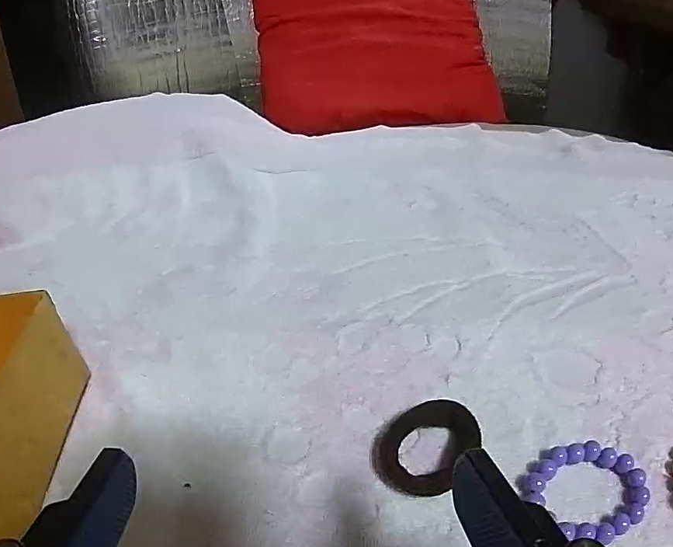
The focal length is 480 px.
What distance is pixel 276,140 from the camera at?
Looks like 54.7 cm.
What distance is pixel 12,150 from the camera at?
Looks like 49.8 cm.
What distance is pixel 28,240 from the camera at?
Looks like 44.9 cm.
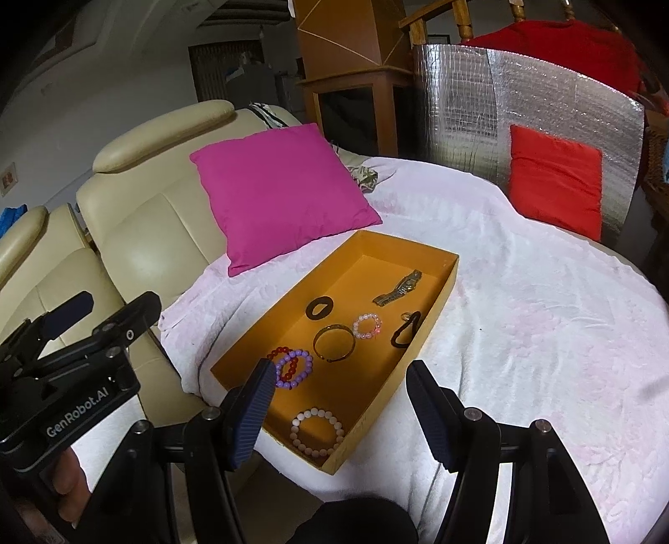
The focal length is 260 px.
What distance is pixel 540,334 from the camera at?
Looks like 30.4 cm.
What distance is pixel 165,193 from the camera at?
Looks like 52.0 cm.
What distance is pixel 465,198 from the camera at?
Looks like 59.4 cm.
